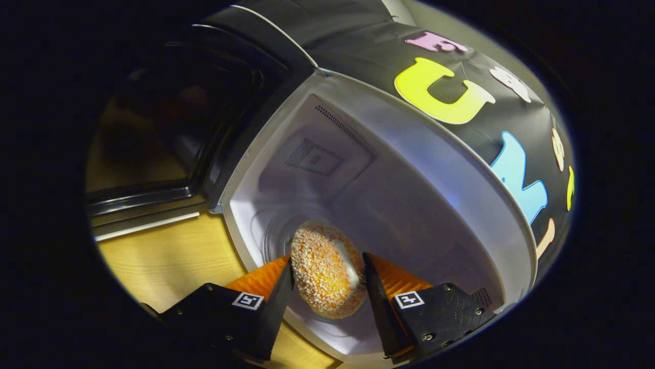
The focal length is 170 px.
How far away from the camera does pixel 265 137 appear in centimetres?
14.5

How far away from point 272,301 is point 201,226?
6.42 inches

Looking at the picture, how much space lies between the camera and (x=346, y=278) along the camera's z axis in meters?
0.10

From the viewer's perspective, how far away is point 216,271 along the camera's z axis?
0.13m

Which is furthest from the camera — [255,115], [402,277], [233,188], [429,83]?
[429,83]

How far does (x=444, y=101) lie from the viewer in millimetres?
349

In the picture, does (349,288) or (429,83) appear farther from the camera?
(429,83)

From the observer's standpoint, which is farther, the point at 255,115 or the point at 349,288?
the point at 255,115

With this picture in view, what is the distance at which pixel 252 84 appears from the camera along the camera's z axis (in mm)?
96

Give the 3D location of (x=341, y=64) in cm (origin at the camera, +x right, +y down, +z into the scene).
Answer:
(5.6, -58.4, 49.5)

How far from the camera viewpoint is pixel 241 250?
161 mm

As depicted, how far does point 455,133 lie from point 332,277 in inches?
20.04

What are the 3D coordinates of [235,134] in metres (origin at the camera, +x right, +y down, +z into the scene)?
(-0.086, -0.057, 0.128)

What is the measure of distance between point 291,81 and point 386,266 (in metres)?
0.19

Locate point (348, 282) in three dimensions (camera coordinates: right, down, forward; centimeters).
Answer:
(1.5, 7.7, 9.9)

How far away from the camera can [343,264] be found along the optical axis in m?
0.11

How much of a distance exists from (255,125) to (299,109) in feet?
0.14

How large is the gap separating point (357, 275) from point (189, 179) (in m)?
0.19

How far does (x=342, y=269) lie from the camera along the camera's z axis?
105 millimetres

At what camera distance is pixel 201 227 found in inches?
6.31

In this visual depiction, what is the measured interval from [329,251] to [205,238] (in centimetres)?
16.0

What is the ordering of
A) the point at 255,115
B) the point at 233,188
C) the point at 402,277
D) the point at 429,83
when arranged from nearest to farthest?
the point at 402,277 → the point at 255,115 → the point at 233,188 → the point at 429,83

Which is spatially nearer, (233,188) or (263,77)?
(263,77)
